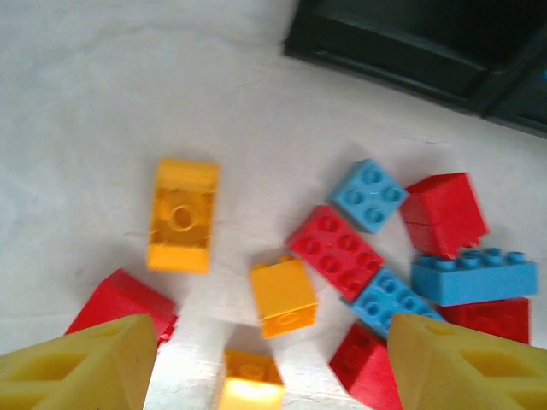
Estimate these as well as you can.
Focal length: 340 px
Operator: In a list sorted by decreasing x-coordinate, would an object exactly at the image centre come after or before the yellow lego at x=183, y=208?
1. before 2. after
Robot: 1
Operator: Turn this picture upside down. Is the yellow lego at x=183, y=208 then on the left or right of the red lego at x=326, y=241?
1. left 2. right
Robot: 2
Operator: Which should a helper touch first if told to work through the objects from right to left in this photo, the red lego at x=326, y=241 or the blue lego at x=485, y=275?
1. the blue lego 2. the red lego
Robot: 1
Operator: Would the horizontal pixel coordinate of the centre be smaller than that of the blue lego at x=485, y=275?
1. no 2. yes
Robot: 2
